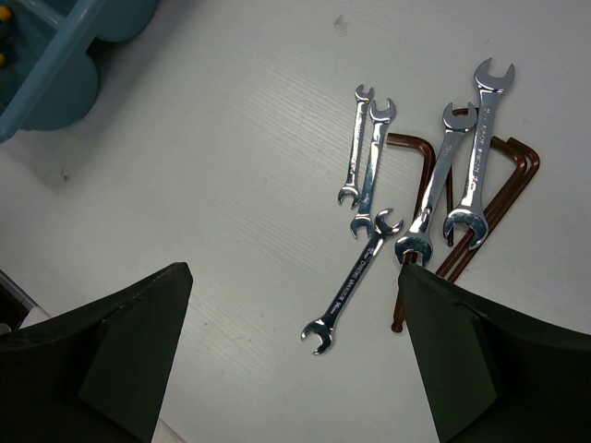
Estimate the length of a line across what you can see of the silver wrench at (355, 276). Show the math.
Actual span: about 12.0 cm
Edges: (318, 335), (389, 225)
Span in the image = sqrt((389 - 318)^2 + (335 - 225)^2) = 131 px
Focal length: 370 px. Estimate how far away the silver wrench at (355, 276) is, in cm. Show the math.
Depth = focal length * actual span / span in the image = 370 * 12.0 / 131 = 33.9 cm
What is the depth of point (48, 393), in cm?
6.5
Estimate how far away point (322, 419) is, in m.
0.325
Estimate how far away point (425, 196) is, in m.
0.318
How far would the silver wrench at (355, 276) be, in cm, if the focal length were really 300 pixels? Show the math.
Depth = focal length * actual span / span in the image = 300 * 12.0 / 131 = 27.5 cm
